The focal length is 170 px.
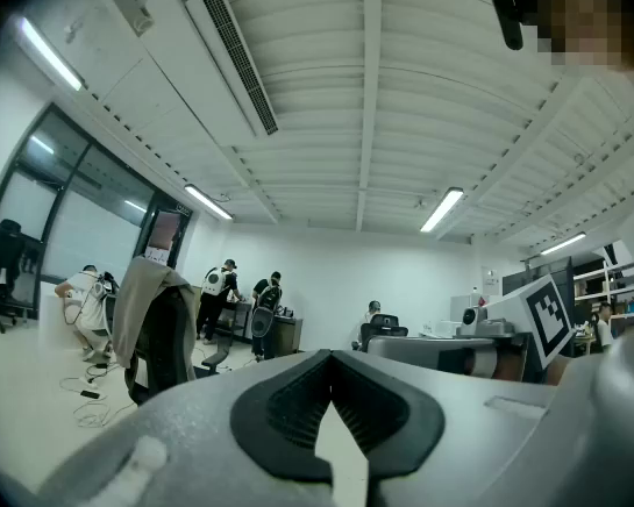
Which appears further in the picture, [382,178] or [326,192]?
[326,192]

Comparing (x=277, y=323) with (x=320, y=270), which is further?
(x=320, y=270)

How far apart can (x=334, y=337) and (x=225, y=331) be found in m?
2.311

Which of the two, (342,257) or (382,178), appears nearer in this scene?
(382,178)

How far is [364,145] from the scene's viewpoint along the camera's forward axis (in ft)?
5.579

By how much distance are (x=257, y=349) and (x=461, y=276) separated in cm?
410.5

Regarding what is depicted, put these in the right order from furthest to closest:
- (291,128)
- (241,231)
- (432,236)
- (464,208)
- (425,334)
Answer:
(241,231) → (432,236) → (425,334) → (464,208) → (291,128)

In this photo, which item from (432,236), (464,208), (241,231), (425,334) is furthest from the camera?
(241,231)

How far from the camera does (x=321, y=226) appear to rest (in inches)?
149.89

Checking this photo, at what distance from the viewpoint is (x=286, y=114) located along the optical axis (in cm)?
159.7

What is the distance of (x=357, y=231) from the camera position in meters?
3.619

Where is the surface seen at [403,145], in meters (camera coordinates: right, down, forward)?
(0.949, -1.234, 1.703)

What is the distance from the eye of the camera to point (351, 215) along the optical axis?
11.339 ft

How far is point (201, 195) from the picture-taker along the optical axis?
2.566 m

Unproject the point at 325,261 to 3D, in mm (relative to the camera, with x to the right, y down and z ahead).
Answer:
(164, 151, 3543)

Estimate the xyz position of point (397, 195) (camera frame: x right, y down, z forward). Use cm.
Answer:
(125.5, -92.9, 257.0)

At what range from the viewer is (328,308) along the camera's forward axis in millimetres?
3241

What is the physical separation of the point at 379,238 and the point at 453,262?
164.4cm

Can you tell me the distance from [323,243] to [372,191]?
1540mm

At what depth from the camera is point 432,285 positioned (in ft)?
9.866

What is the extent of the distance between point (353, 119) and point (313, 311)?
120.47 inches

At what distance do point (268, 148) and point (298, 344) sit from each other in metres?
3.240

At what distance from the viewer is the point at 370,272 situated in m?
3.309
